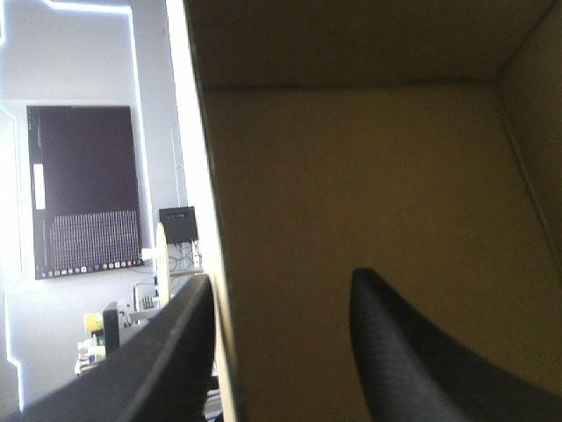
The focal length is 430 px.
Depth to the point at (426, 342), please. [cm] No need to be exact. Close to 8 cm.
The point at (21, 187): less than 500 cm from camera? Yep.
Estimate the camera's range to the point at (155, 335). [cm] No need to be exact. It's 8 cm away.
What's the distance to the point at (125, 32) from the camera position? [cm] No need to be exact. Its depth is about 462 cm.
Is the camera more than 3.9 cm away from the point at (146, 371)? Yep.
